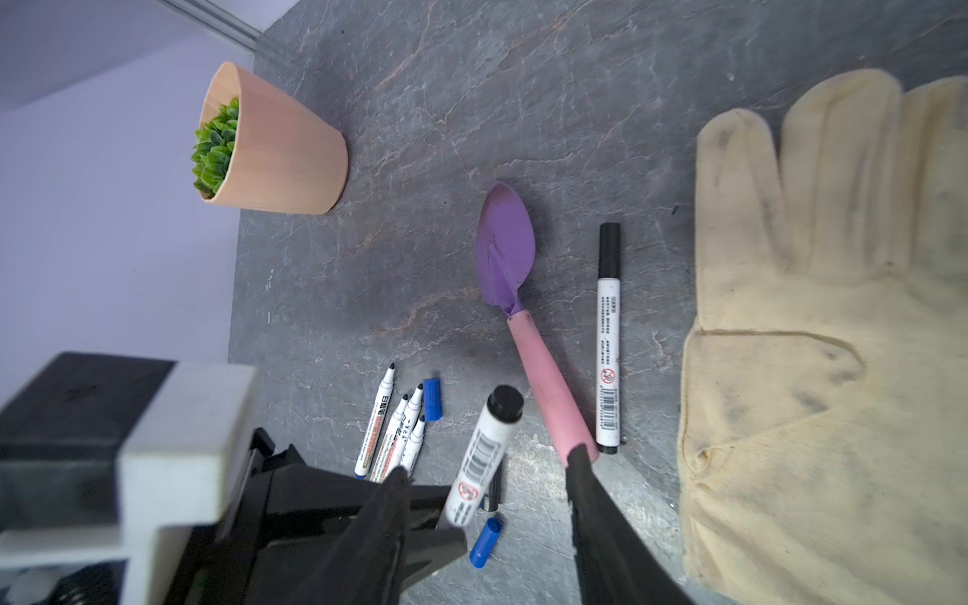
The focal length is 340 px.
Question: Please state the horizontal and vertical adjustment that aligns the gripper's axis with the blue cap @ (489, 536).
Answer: right: 0.1 cm, down: 18.7 cm

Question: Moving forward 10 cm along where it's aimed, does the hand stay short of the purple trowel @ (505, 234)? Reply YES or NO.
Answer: YES

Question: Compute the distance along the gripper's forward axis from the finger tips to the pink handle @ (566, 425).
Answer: about 9.4 cm

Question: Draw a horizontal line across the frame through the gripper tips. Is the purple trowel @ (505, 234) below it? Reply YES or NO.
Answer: NO

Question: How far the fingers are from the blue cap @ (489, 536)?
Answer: about 20.8 cm

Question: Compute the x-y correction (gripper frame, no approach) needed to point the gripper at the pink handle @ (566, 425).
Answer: right: 5.0 cm, down: 8.0 cm

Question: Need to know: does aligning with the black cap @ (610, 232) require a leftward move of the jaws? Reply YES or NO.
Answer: NO

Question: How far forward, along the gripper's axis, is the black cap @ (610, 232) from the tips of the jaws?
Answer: about 14.9 cm

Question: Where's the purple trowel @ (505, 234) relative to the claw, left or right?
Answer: right

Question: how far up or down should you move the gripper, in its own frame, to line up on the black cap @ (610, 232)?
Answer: up: 2.1 cm

